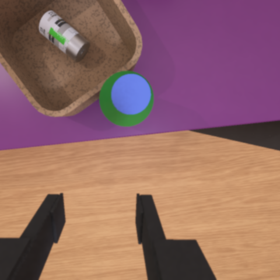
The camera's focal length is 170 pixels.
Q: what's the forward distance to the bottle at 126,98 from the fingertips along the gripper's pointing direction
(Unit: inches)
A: 1.8 in ahead.
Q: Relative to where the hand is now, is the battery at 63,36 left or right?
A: From what I can see, left.
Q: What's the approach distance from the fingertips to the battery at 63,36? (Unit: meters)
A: Close to 0.163 m.
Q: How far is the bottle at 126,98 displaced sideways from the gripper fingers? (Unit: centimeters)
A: Estimate: 1.7 cm to the right.
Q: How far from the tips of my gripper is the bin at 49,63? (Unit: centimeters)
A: Roughly 23.7 cm.
